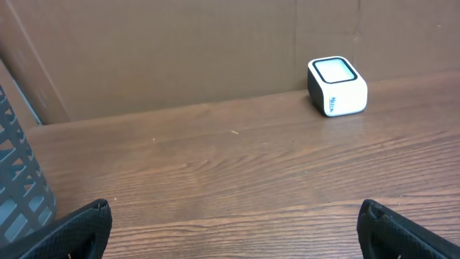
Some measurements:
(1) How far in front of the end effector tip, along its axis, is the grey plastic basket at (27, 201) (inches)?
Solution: 4.6 in from the fingertips.
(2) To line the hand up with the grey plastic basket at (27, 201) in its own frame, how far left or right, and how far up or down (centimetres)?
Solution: Move 21.8 cm to the left and 10.6 cm down.
